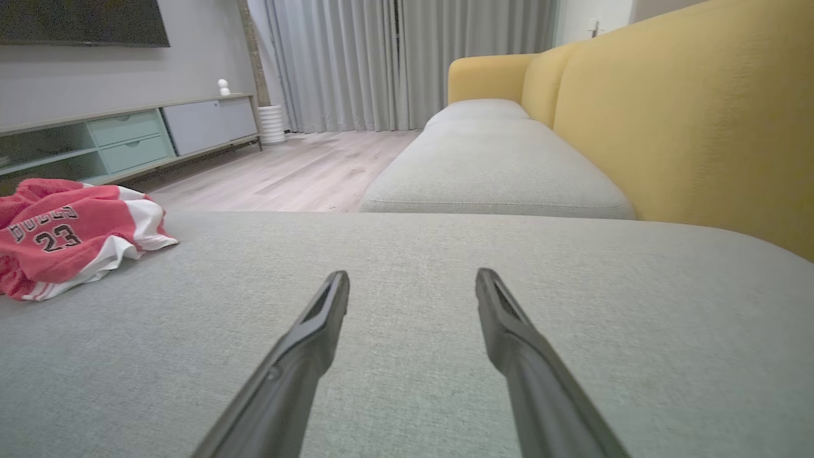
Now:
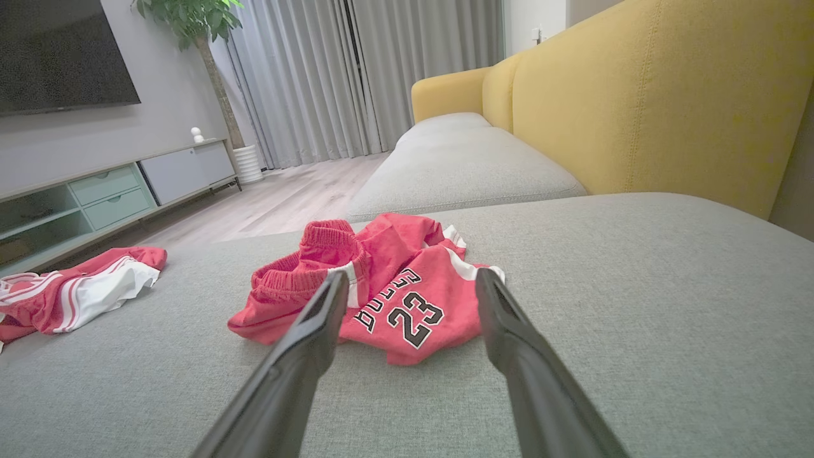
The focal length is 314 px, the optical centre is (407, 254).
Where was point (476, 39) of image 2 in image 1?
[526, 22]
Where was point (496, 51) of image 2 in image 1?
[545, 38]
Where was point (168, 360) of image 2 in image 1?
[133, 365]
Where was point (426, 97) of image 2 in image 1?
[463, 78]
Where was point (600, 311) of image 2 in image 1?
[677, 400]
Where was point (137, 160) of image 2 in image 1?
[160, 106]
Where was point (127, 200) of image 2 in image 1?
[146, 146]
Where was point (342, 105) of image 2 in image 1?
[375, 75]
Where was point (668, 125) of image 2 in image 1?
[749, 153]
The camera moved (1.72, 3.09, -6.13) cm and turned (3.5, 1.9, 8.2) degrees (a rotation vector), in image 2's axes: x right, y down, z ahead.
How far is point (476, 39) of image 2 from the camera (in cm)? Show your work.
Match in image 1: (526, 22)
Lens distortion: small
With the camera's turn undone = (526, 22) rotated by (-3.5, -1.9, -8.2) degrees = (478, 40)
Shift in x = 478 - 476 = 2 px, too small to triangulate
Estimated depth ≈ 321.5 cm
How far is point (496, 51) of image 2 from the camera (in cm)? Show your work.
Match in image 1: (545, 38)
Lens distortion: small
With the camera's turn undone = (545, 38) rotated by (-3.5, -1.9, -8.2) degrees = (499, 52)
Shift in x = 499 - 496 = 3 px, too small to triangulate
Estimated depth ≈ 324.6 cm
